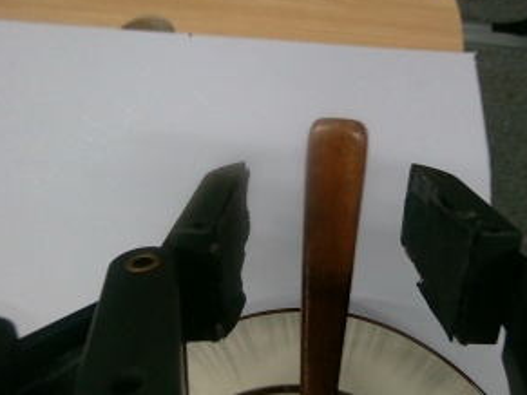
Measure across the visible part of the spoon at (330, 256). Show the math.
True size ~ 1.1 cm
Edge pixels: (303, 255), (354, 258)
Apparent size = sqrt((354 - 303)**2 + (258 - 255)**2) = 51 px
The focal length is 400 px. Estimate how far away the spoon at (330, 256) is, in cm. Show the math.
Depth = focal length * true size / apparent size = 400 * 1.1 / 51 = 8.6 cm
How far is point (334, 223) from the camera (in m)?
0.086
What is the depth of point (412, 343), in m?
0.157
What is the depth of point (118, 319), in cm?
6.2
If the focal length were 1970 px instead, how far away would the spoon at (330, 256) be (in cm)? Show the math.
Depth = focal length * true size / apparent size = 1970 * 1.1 / 51 = 42.5 cm
